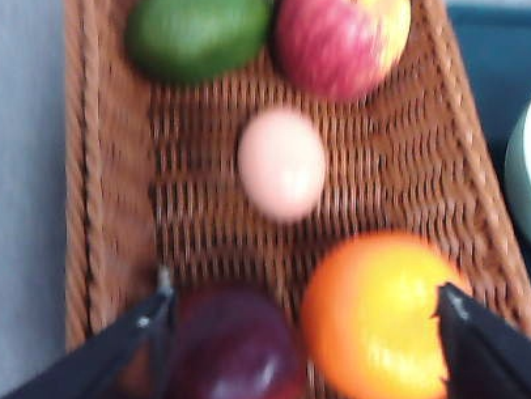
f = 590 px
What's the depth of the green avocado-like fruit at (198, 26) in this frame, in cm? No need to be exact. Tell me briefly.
The distance from the camera to the green avocado-like fruit at (198, 26) is 29cm.
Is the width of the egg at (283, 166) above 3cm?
yep
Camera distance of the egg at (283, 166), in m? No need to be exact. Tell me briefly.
Along the camera's viewing axis, the egg at (283, 166) is 0.28m out.
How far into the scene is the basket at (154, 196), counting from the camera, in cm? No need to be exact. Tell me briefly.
The basket at (154, 196) is at a depth of 30cm.
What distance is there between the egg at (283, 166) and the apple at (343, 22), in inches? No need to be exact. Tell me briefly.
The distance separating the egg at (283, 166) and the apple at (343, 22) is roughly 3in.
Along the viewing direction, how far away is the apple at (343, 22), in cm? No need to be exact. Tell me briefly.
The camera sees the apple at (343, 22) at a depth of 29cm.
